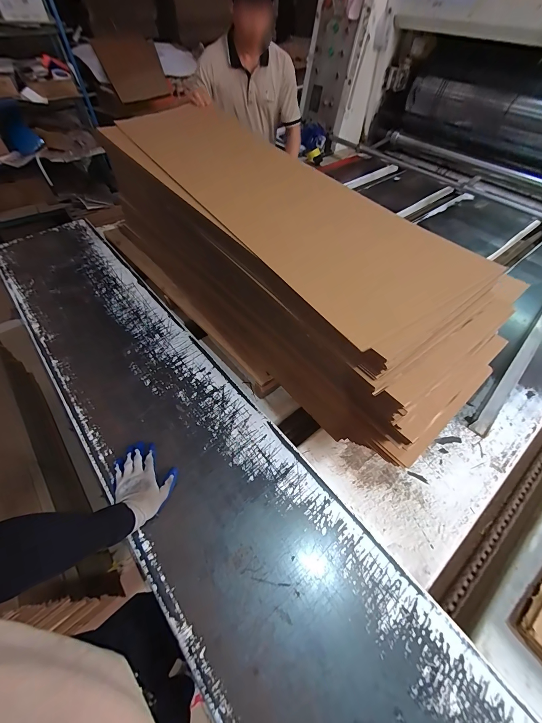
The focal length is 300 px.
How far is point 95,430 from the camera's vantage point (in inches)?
25.47

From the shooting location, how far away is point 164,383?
0.72 metres

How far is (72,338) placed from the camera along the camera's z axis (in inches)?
30.26

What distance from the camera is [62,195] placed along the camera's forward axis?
171.8cm

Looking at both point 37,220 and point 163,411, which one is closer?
point 163,411

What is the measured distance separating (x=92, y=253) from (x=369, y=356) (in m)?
0.92

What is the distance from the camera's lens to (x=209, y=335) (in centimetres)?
85.6

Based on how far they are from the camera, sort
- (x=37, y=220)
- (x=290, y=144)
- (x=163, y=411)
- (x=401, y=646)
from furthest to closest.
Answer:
1. (x=37, y=220)
2. (x=290, y=144)
3. (x=163, y=411)
4. (x=401, y=646)

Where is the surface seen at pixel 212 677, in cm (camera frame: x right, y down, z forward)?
(-8.8, 47.6, 44.9)

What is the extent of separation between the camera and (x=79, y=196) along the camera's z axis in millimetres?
1720

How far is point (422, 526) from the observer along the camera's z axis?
62.4 cm

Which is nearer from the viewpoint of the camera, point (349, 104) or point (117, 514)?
point (117, 514)

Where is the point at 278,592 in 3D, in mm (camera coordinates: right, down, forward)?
(14, 398, 515)

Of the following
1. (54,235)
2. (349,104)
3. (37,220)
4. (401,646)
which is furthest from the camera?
(37,220)

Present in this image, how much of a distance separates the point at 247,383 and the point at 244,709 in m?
0.57

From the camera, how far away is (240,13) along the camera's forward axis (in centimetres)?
91.4

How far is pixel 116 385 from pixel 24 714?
56.4cm

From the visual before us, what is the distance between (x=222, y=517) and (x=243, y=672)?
0.22 meters

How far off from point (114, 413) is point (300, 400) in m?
0.43

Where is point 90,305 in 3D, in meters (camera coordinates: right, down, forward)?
(-0.499, -0.154, 0.824)

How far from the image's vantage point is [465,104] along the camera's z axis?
1.39m

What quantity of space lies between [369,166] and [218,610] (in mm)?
1942

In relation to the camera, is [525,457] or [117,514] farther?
[525,457]
